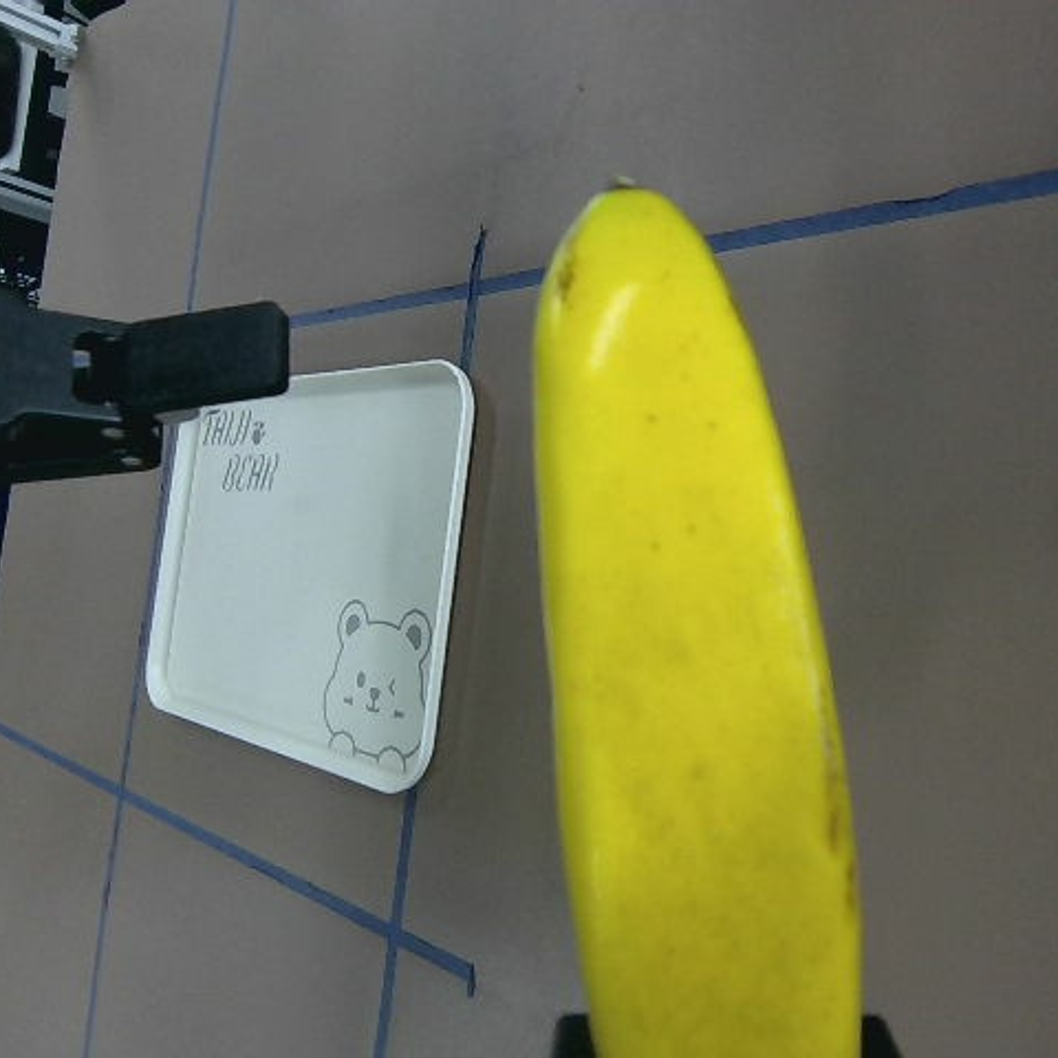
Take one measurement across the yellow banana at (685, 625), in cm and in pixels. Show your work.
Actual span ≈ 3.3 cm
Opposite edges: (548, 636), (816, 616)
Span in the image = √((816 − 548)² + (636 − 616)²) = 269 px
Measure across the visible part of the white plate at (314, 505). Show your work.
Actual span ≈ 26.8 cm
Opposite edges: (284, 752), (332, 374)
Span in the image = √((332 − 284)² + (752 − 374)²) = 381 px
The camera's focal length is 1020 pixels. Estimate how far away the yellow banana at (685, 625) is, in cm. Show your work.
Depth = focal length × actual span ÷ span in the image = 1020 × 3.3 ÷ 269 = 12.5 cm
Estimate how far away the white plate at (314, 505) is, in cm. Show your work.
Depth = focal length × actual span ÷ span in the image = 1020 × 26.8 ÷ 381 = 71.7 cm
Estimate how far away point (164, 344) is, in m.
0.334
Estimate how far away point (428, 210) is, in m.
0.682
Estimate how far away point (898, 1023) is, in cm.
40.3
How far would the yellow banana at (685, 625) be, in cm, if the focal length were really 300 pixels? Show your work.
Depth = focal length × actual span ÷ span in the image = 300 × 3.3 ÷ 269 = 3.7 cm
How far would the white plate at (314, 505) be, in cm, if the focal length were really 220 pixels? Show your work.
Depth = focal length × actual span ÷ span in the image = 220 × 26.8 ÷ 381 = 15.5 cm
